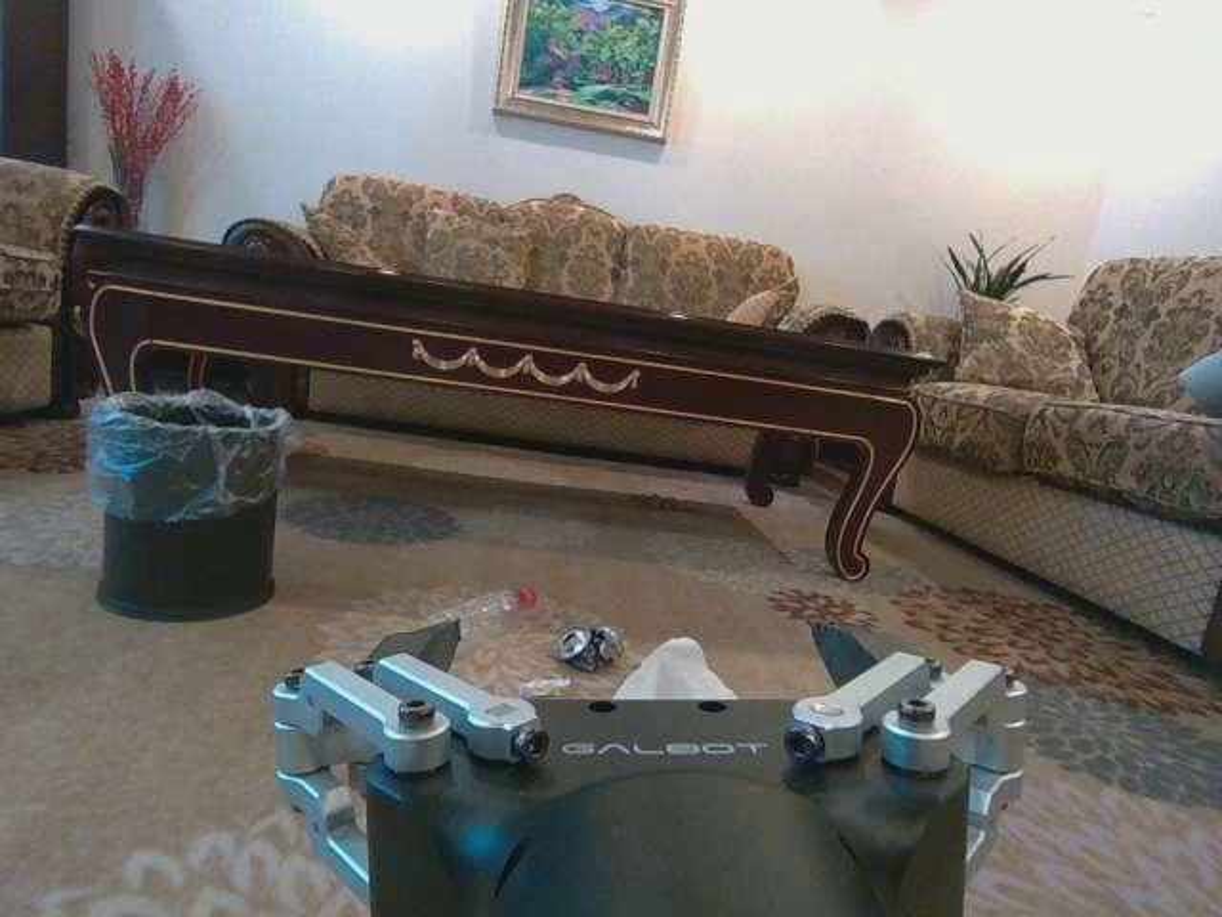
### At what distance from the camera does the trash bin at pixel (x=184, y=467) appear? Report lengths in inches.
Its depth is about 37.1 inches.

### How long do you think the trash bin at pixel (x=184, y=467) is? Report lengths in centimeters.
Somewhere around 32.6 centimeters.

